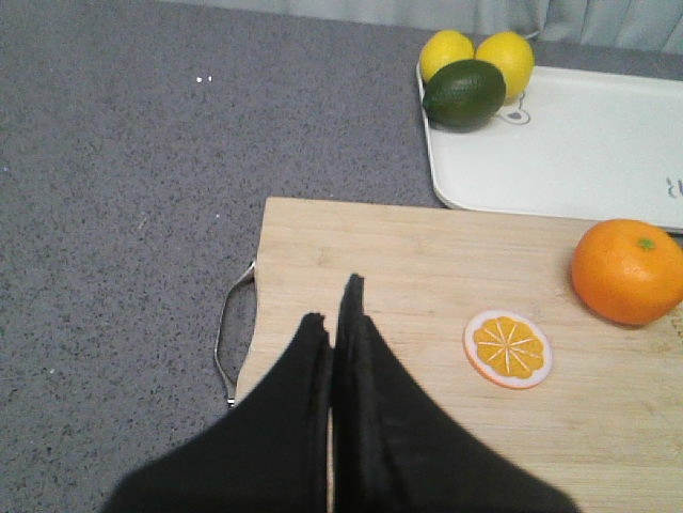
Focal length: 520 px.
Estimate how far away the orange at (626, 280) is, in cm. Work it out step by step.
Actual size ≈ 7.2 cm
Opposite edges: (626, 219), (626, 324)
Size in pixels = 324 - 219 = 105 px
Depth = focal length * actual size / size in pixels = 520 * 7.2 / 105 = 35.7 cm
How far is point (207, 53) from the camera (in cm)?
60.3
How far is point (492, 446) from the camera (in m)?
0.302
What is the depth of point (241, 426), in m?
0.073
